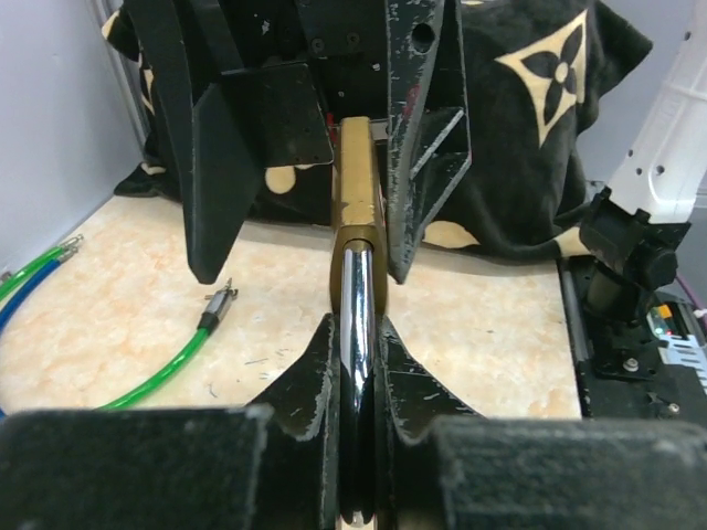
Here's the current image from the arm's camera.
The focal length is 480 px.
Does point (683, 212) appear closer to the camera than point (412, 403) in this picture?
A. No
B. Yes
A

Does point (432, 204) appear closer to the camera than point (611, 398) in this picture?
A. Yes
B. No
A

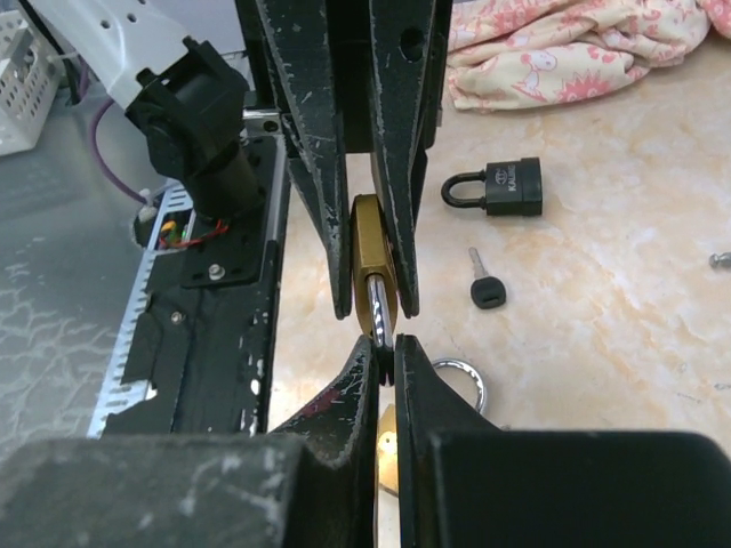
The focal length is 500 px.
Does point (655, 172) appear closer to the camera than point (359, 79) in this picture?
A. No
B. Yes
A

Does point (688, 304) appear closer to the camera than point (287, 41) in this picture?
A. No
B. Yes
A

